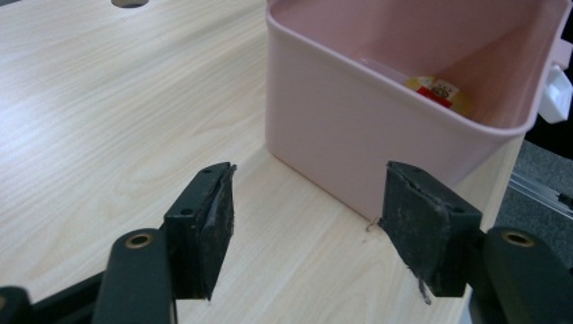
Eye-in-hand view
farthest of the spot at <107, 88> and the spot at <35, 137>: the spot at <107, 88>
lens-to-spot at <312, 209> distance: 243 mm
the spot at <84, 213>/the spot at <523, 104> farther from lens: the spot at <84, 213>
the spot at <429, 308> camera range: 206 mm
point-to-point distance the spot at <525, 149>–the spot at <312, 209>: 1442 mm
d(the spot at <523, 104>, the spot at <107, 88>): 349 mm
the spot at <525, 149> observed depth: 1264 mm
